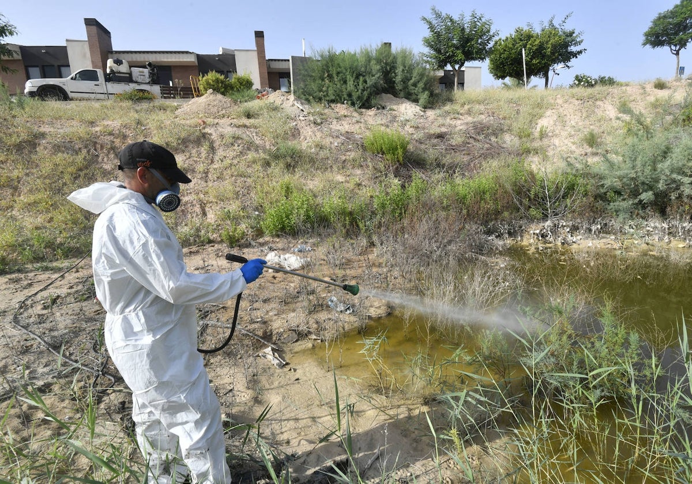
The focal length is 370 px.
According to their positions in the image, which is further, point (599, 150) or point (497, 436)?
point (599, 150)

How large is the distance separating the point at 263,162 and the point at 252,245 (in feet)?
11.4

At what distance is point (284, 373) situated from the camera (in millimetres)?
3570

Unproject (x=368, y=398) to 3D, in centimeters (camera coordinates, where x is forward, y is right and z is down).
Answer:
(320, 19, 134)

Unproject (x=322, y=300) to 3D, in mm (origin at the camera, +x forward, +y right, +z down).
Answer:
(4914, -315, 772)

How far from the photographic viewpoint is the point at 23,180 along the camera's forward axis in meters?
8.30

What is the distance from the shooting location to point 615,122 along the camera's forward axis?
12.6 meters

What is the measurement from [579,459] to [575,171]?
24.6 feet

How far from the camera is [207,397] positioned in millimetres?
2021

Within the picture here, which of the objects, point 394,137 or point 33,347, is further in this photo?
point 394,137

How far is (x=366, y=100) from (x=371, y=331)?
1177cm

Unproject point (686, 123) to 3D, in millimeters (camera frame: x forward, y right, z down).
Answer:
(9242, 8442, -2938)

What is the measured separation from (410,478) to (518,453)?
0.75 metres

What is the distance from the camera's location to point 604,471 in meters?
2.59

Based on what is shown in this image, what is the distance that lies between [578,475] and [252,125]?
442 inches

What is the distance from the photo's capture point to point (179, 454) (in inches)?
82.9

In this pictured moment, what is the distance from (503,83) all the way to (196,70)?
2004 cm

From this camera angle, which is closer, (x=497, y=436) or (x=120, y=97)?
(x=497, y=436)

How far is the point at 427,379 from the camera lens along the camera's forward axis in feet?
10.8

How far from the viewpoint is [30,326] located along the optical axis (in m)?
4.05

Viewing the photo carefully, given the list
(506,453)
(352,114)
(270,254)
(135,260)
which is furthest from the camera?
(352,114)

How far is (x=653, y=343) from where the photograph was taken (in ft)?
12.6

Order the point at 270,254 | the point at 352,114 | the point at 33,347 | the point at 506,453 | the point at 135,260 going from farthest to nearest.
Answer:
1. the point at 352,114
2. the point at 270,254
3. the point at 33,347
4. the point at 506,453
5. the point at 135,260
